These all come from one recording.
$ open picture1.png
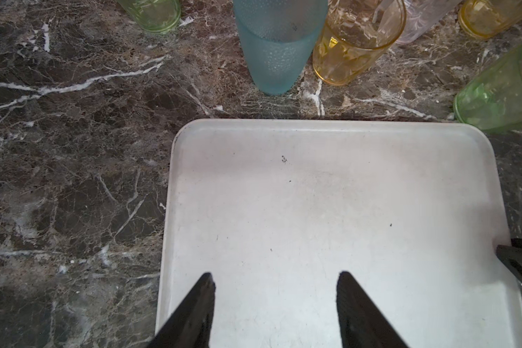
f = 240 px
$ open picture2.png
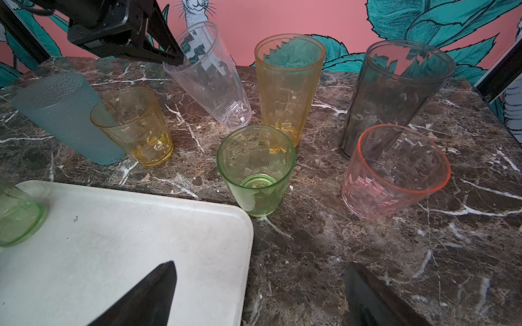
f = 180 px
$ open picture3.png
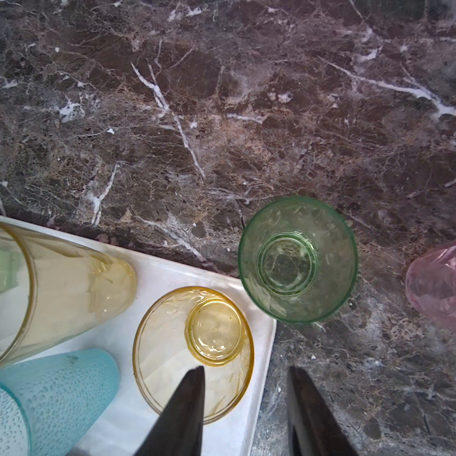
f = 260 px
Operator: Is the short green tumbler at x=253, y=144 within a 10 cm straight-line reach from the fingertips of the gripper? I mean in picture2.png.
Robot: No.
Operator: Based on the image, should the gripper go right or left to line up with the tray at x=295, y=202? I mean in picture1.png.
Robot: right
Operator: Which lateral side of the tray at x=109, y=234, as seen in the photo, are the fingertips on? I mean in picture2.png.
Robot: right
